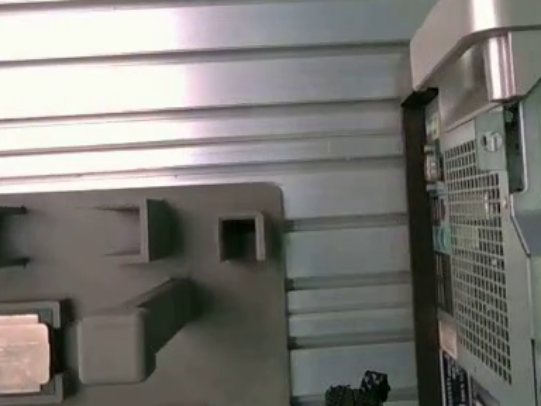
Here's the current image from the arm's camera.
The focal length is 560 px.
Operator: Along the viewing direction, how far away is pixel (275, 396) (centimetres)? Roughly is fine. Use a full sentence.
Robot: Pixel (275, 396) lies at roughly 38 centimetres from the camera.
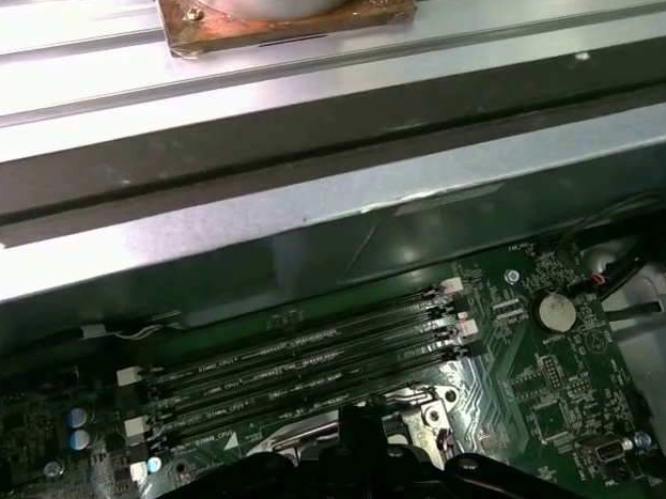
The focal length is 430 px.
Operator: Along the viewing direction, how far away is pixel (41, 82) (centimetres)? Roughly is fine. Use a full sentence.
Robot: Pixel (41, 82) lies at roughly 24 centimetres from the camera.
